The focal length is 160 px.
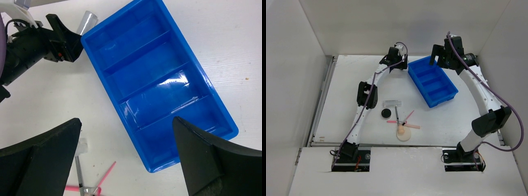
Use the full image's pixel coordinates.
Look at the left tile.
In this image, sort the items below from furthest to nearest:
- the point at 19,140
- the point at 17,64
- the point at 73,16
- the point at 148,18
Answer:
1. the point at 19,140
2. the point at 73,16
3. the point at 148,18
4. the point at 17,64

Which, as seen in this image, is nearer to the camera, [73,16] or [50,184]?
[50,184]

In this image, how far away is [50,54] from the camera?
1.152 ft

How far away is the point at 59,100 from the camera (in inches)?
18.78

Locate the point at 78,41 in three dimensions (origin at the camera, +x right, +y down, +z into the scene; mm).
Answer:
(-123, -133, 367)

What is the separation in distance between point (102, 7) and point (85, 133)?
14.11 inches

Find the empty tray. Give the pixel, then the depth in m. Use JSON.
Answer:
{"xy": [143, 69], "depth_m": 0.420}

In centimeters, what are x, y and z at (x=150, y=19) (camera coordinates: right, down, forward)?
(4.8, -20.6, 41.5)

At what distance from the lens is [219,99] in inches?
12.13

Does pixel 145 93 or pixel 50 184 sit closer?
pixel 50 184

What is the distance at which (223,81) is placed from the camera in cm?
38.4

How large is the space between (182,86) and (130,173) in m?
0.267

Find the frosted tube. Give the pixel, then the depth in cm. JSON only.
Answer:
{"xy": [87, 19], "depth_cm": 42.2}

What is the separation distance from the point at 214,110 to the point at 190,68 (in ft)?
0.345

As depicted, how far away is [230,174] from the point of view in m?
0.062

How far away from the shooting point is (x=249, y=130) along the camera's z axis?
372 millimetres

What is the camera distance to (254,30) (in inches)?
14.61

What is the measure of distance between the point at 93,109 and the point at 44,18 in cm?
32.2

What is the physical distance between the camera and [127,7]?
1.141ft
